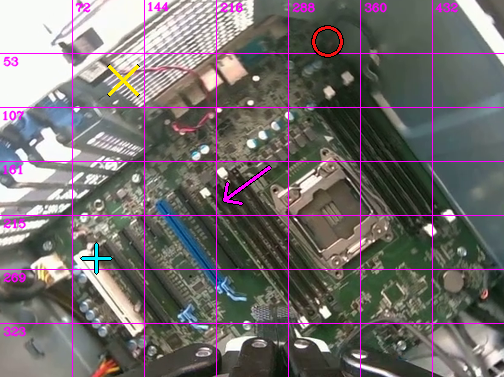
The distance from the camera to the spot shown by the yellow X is 21.3 centimetres.
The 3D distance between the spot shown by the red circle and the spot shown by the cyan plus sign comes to 28.4 centimetres.
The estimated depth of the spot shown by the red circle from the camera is 29.7 centimetres.
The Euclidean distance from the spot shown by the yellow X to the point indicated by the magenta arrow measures 13.1 centimetres.
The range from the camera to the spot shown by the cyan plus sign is 30.0 centimetres.
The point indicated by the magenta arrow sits 30.0 centimetres from the camera.
